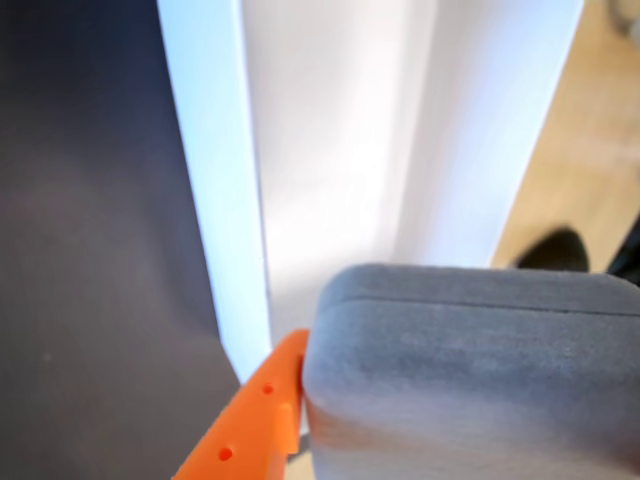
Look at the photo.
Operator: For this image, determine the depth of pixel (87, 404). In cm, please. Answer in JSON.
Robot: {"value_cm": 26.3}
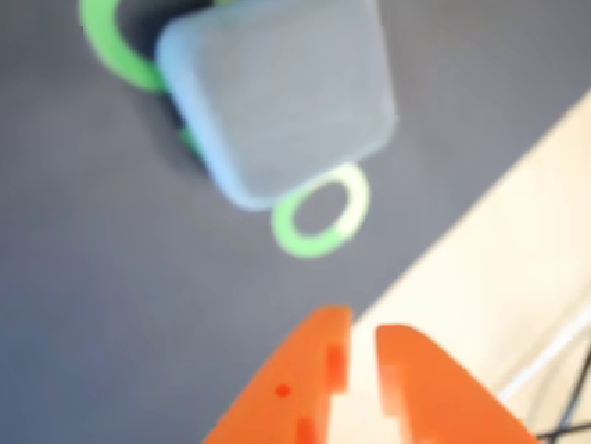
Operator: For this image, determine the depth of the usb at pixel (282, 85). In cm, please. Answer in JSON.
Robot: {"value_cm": 11.4}
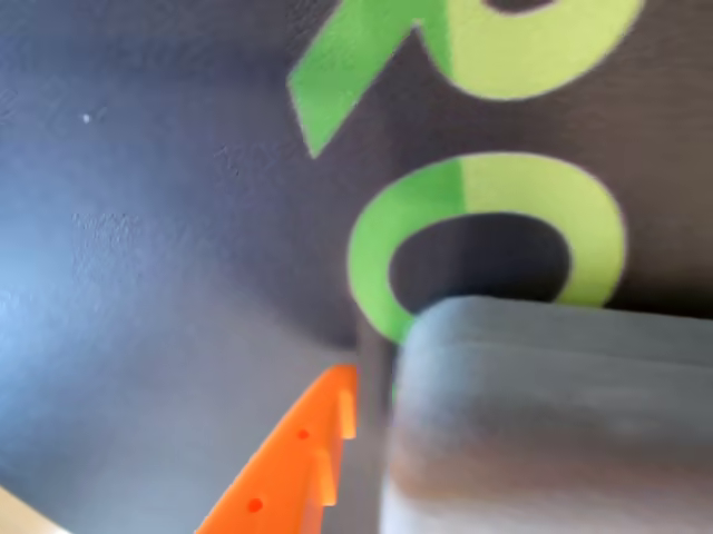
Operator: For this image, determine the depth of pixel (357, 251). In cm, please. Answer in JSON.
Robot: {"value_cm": 10.8}
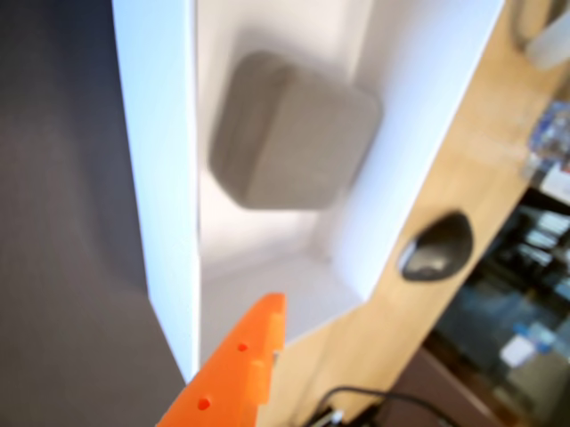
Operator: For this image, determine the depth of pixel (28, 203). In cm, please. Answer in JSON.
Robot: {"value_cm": 16.9}
